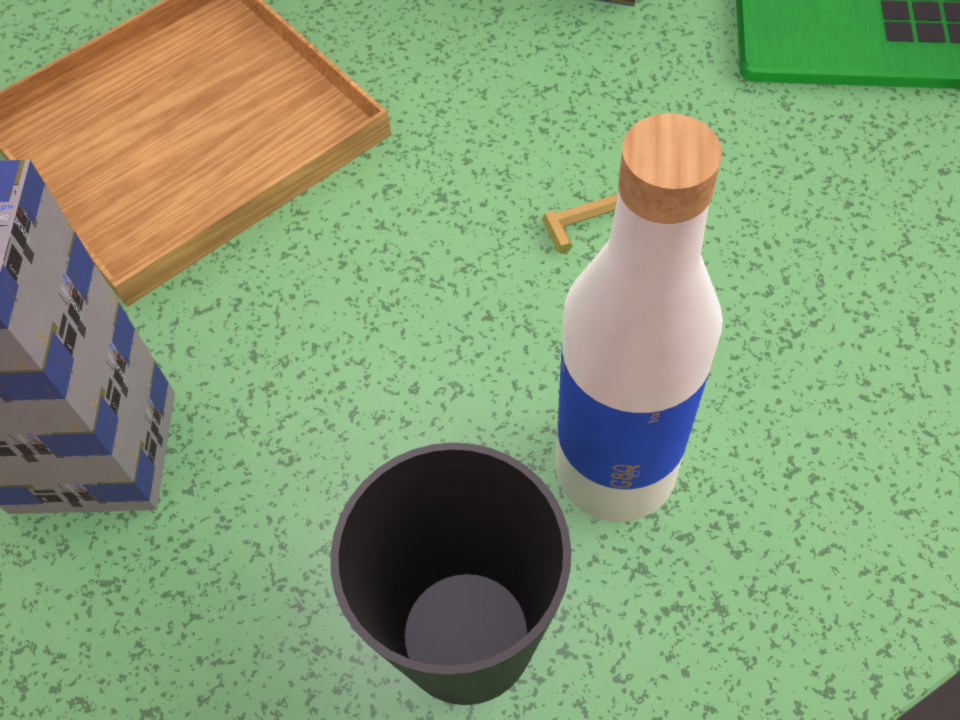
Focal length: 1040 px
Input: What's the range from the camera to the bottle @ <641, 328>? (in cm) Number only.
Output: 36.4
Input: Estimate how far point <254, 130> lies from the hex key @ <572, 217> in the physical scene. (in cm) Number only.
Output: 20.5
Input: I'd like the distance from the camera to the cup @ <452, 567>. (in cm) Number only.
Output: 47.8
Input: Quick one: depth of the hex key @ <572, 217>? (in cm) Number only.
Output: 58.4
